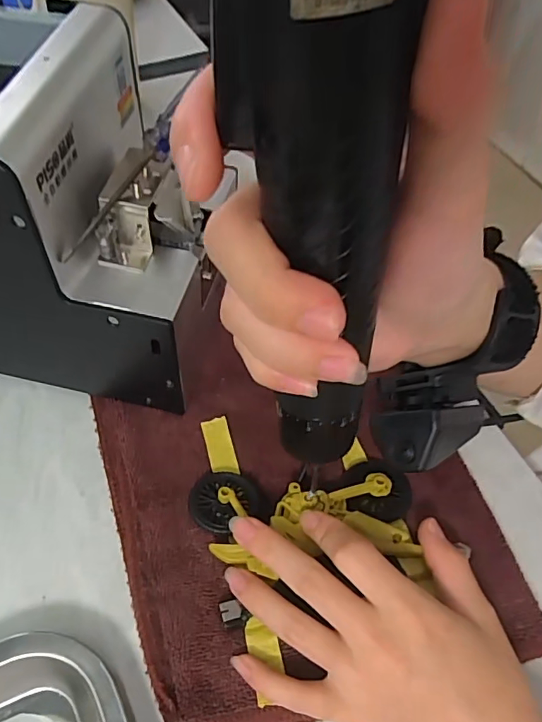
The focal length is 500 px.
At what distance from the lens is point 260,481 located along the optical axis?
0.908ft

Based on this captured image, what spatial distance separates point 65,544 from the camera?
249 millimetres

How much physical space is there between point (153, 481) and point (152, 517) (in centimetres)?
2.2

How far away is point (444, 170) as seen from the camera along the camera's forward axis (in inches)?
5.70

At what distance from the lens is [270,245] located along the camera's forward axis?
5.99 inches

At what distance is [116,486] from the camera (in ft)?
0.886

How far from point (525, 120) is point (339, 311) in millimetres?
1850

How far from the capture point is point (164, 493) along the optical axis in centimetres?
26.1

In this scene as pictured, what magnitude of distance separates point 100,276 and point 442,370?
0.174 m

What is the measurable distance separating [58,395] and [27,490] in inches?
2.60

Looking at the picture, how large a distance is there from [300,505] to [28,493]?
156 mm

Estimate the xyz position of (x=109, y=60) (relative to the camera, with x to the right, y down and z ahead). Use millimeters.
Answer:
(-81, -134, 281)

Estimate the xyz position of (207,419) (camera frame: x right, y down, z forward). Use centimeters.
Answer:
(-4.0, 4.1, 29.9)

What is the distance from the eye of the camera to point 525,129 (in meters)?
1.746

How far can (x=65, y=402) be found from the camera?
30.6cm

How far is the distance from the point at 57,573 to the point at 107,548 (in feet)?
0.096

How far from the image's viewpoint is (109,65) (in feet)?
0.918

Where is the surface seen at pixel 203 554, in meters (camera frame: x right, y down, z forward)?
(-0.037, 0.105, 0.244)
